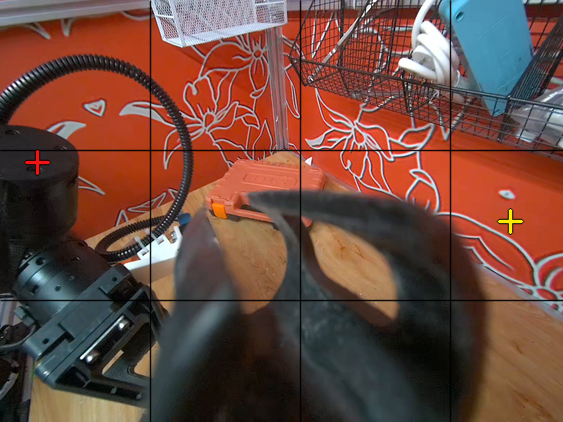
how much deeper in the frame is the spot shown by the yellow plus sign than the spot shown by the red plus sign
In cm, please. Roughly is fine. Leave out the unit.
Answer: 24
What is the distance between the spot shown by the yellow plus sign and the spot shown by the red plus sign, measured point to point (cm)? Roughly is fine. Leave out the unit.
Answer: 62
